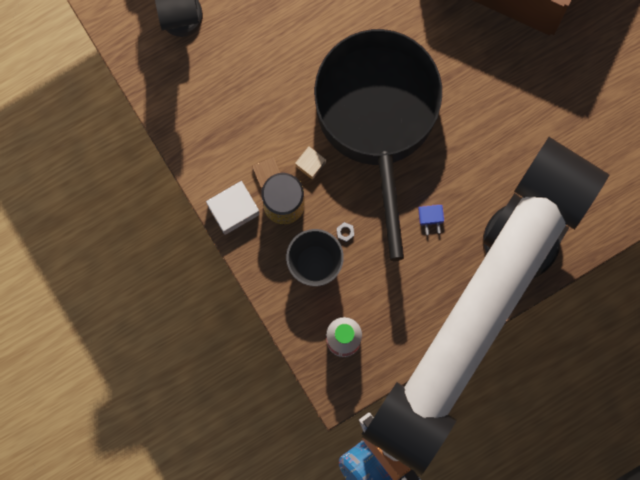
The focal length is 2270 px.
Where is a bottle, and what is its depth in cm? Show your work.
Pixel: (344, 337)
Edges: (344, 318), (344, 356)
Apparent size = 356 - 318 = 38 px
Real size ~ 6.0 cm
Distance from the camera = focal length * real size / apparent size = 2270 * 6.0 / 38 = 358.4 cm
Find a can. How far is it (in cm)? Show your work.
Pixel: (283, 198)
Edges: (262, 198), (303, 198)
Apparent size = 303 - 262 = 41 px
Real size ~ 6.3 cm
Distance from the camera = focal length * real size / apparent size = 2270 * 6.3 / 41 = 348.8 cm
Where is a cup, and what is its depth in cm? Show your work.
Pixel: (315, 257)
Edges: (295, 237), (334, 277)
Apparent size = sqrt((334 - 295)**2 + (277 - 237)**2) = 56 px
Real size ~ 8.9 cm
Distance from the camera = focal length * real size / apparent size = 2270 * 8.9 / 56 = 360.8 cm
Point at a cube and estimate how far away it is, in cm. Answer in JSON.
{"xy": [310, 162], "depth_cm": 359.7}
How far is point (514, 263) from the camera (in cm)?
314.9
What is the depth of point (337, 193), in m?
3.63
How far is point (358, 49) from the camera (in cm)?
364.5
